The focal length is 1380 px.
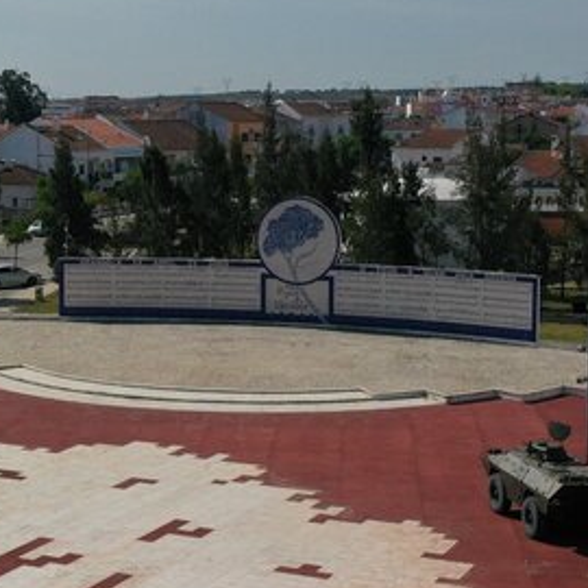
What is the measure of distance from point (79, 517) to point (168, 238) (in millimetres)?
34037

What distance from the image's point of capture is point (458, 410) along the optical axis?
36.4 m

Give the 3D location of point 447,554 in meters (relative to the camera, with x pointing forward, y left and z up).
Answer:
(24.51, -2.66, -4.55)

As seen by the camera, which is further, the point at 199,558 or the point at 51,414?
the point at 51,414

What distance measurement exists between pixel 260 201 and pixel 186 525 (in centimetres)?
3631

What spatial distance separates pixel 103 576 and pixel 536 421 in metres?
15.4

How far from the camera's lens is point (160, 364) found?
40845 mm

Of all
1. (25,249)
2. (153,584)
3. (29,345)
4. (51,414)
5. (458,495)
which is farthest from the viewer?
(25,249)

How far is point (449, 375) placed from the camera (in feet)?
131

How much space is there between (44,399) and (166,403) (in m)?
3.45

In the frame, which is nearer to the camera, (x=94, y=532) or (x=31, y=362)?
(x=94, y=532)

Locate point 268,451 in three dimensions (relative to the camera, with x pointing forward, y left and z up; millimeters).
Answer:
(31813, 585, -3628)

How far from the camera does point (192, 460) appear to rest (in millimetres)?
30922

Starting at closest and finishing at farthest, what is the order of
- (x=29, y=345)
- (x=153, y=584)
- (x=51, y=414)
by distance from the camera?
1. (x=153, y=584)
2. (x=51, y=414)
3. (x=29, y=345)

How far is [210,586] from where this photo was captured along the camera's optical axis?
22751 mm

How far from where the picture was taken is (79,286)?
4907 centimetres

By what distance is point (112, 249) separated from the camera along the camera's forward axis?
205 ft

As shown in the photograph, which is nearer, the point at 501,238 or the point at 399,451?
the point at 399,451

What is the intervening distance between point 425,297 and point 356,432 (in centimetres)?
1318

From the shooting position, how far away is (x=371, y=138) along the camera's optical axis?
6613cm

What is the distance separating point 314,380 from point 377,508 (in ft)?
38.1

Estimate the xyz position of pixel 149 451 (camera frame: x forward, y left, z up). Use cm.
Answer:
(3162, 333, -364)

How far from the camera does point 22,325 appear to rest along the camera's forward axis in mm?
47977
